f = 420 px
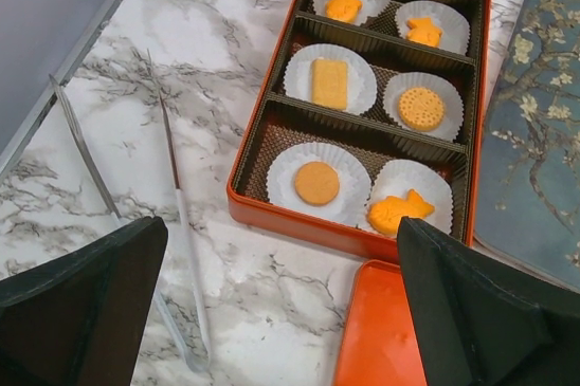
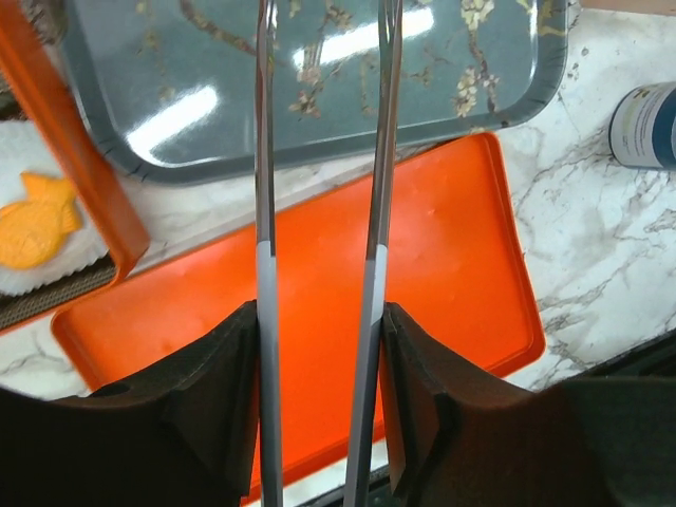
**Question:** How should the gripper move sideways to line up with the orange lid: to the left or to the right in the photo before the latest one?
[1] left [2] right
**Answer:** 2

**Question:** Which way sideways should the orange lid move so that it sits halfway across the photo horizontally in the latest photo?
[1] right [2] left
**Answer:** 2

